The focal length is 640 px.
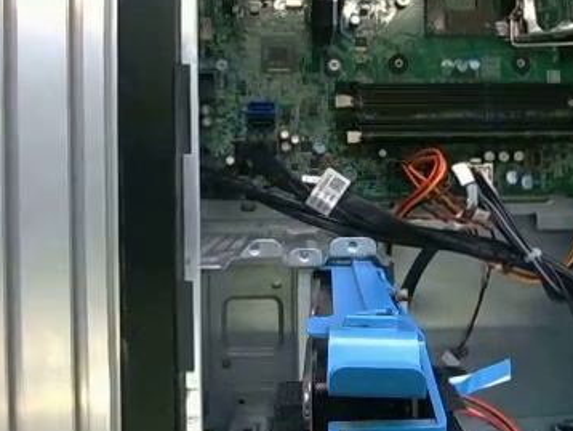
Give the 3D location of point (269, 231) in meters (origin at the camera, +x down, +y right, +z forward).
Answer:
(0.009, -0.010, 0.384)

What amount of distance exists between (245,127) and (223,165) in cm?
3.1

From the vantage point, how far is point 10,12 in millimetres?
390

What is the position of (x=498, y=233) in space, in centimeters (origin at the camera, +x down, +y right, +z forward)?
(0.9, 11.4, 33.6)

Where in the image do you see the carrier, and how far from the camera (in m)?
[373,393], 0.121 m

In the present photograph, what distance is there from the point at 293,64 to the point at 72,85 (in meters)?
0.138

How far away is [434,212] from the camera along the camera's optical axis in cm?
32.4

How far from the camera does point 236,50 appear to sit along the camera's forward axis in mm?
372

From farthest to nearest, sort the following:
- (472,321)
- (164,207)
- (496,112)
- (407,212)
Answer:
(472,321)
(496,112)
(407,212)
(164,207)

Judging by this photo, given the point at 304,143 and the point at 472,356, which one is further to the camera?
the point at 472,356

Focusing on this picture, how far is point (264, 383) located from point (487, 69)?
0.234m

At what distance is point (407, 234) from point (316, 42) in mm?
134

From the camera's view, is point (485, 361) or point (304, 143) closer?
point (304, 143)

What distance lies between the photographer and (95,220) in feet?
1.306

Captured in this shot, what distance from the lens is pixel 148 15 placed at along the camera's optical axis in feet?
0.711

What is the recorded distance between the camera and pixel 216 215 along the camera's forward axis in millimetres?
387

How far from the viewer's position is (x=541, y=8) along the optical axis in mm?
370

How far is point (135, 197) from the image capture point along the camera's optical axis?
22.0 cm
